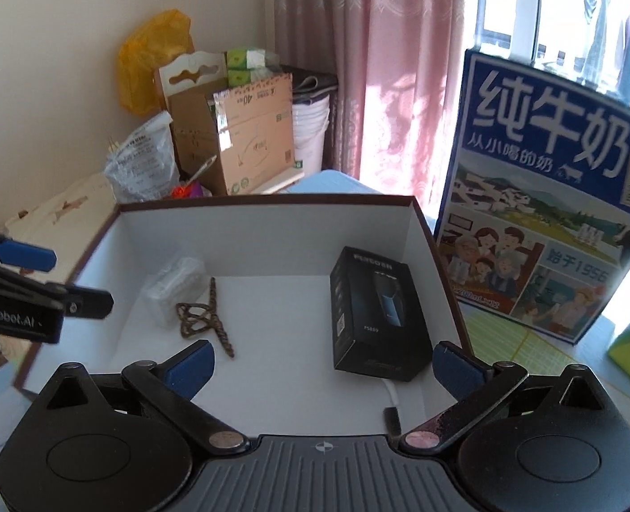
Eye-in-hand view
What's the distance to point (111, 195) from the camera position? Roughly 119.0 centimetres.
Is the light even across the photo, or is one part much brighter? It is uneven, with the window at the upper right much brighter than the rest.
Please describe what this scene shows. A black two-fingered gripper is held over a large open box with a white inside, set indoors near a sunny window. A few small items lie in the box, and a colourful printed carton stands to its right. Behind it are a pink curtain, a cardboard box and some plastic bags.
How much farther into the scene does the white box at (262, 240) lie than point (565, 103)? Roughly 18.5 centimetres.
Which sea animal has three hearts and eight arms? An octopus
Looking at this photo, what's the depth of the milk carton at (548, 231)? Roughly 26.2 centimetres.
Estimate how far from the lens the black carton at (376, 312) is. Roughly 28.6 centimetres.
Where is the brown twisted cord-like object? It is lying in the large open box with the white inside, next to a clear plastic item.
